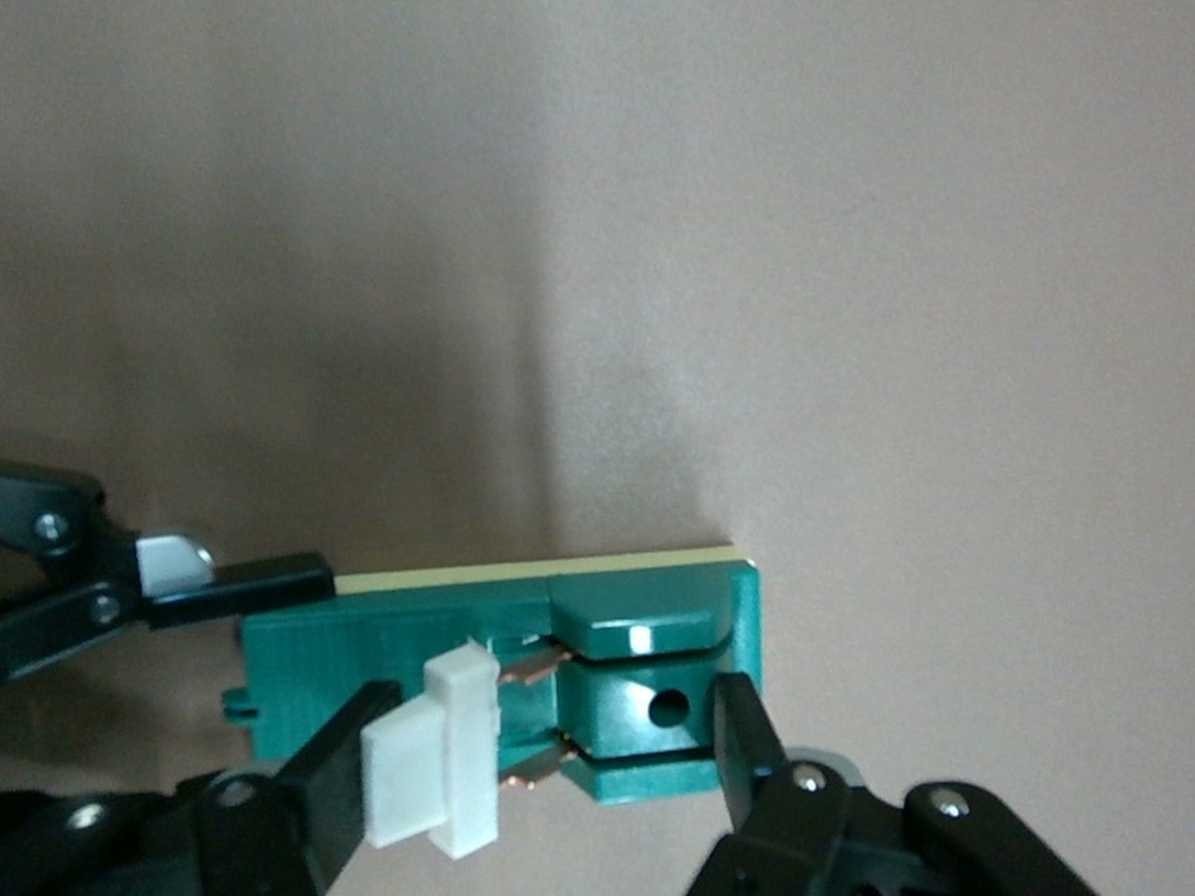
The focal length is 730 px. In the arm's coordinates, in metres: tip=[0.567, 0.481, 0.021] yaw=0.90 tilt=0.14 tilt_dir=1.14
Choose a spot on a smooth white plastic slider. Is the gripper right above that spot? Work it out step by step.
Smooth white plastic slider: at (430, 755)
Where the gripper would land: (554, 713)
Offset right in the image ≈ -0.025 m
Offset up in the image ≈ 0.006 m (measured parallel to the ground, though from here the point appears below the landing spot)
Image right, in the arm's axes = (cos(yaw), sin(yaw)) = (cos(0.90), sin(0.90)) = (0.622, 0.783)
Image up, in the arm's axes = (-sin(yaw), cos(yaw)) = (-0.783, 0.622)
Move = offset right * image right + offset up * image up = -0.025 * (0.622, 0.783) + 0.006 * (-0.783, 0.622) = (-0.020, -0.016) m
Target = tip + move = (0.567, 0.481) + (-0.020, -0.016) = (0.547, 0.465) m
Distance to move = sqrt((-0.020)^2 + (-0.016)^2) = 0.026 m
Lined up (within 0.02 m)? 0.026 >= 0.02, so no
